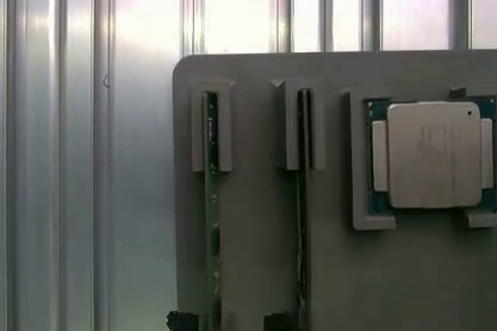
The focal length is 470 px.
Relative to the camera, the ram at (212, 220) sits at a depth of 7.4 inches.
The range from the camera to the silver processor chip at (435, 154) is 7.4 inches.
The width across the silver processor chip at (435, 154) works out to 1.5 inches.
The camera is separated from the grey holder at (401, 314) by 7.9 inches.
